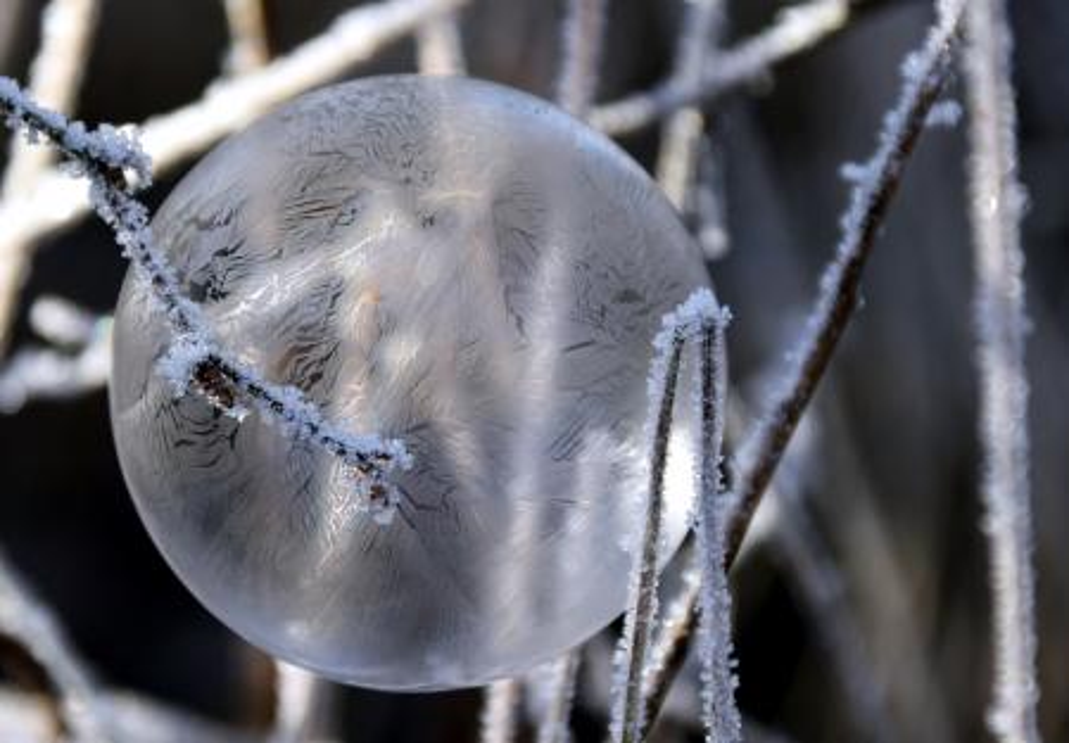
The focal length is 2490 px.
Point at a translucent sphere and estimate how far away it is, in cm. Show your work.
Location: (426, 352)
Edge pixels: (369, 684), (459, 81)
Size in pixels = sqrt((459 - 369)^2 + (684 - 81)^2) = 610 px
Physical size ≈ 4.5 cm
Depth = focal length * physical size / size in pixels = 2490 * 4.5 / 610 = 18.4 cm
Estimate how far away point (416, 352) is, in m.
0.179
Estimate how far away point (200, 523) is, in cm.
18.5
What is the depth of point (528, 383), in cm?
18.0
